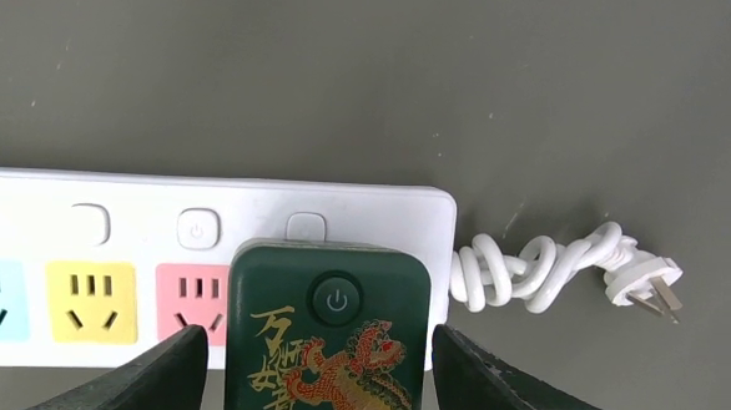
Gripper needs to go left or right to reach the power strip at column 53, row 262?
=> left
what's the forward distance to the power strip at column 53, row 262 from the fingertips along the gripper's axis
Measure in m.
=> 0.042
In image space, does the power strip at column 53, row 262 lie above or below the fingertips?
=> above
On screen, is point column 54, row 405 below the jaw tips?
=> yes
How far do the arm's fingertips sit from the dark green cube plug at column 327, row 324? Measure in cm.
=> 1.0
